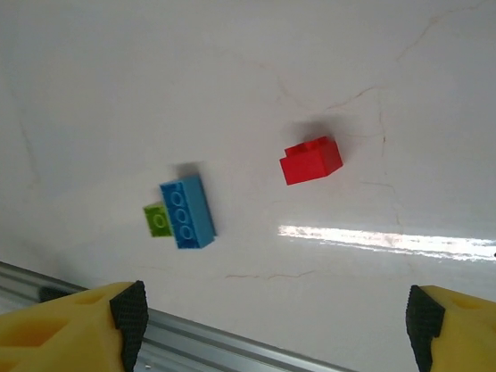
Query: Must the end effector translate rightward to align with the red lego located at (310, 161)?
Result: Yes
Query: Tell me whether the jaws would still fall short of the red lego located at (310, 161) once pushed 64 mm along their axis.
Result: Yes
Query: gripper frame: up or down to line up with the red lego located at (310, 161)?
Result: Down
